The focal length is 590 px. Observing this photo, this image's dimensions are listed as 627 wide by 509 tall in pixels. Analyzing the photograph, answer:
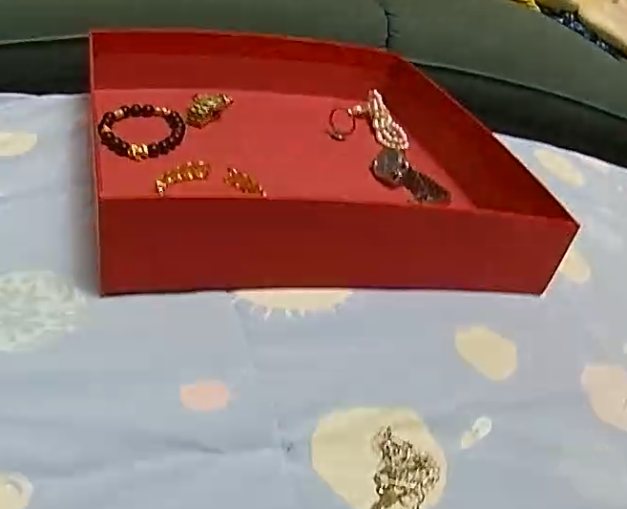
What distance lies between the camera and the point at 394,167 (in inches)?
14.64

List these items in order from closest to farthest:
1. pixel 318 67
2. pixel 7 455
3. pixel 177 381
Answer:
pixel 7 455, pixel 177 381, pixel 318 67

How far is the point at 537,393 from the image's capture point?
25.8 cm

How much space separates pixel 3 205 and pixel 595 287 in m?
0.352

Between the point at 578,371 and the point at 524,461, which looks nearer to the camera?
the point at 524,461

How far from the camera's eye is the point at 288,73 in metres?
0.453

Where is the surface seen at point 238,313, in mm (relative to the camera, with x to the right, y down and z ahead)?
(-32, 25, 249)

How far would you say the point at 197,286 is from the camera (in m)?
0.252

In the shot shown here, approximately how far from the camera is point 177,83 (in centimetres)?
42.9

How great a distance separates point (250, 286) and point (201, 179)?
9.6 centimetres

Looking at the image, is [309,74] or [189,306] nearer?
[189,306]

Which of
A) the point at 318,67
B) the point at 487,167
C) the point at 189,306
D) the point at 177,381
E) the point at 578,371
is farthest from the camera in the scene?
the point at 318,67

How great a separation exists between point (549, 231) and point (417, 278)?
77mm

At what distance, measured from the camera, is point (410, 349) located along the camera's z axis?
0.259 m

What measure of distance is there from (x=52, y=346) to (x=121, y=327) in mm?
30

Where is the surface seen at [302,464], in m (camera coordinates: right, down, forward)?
(-0.003, 0.072, 0.196)

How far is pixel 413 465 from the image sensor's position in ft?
0.682

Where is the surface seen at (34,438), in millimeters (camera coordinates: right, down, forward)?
(-94, 61, 177)

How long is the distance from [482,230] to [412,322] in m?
0.057

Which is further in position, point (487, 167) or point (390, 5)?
point (390, 5)

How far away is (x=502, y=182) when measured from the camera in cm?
35.8

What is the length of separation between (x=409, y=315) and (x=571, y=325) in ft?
0.349

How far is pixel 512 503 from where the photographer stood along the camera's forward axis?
0.206m
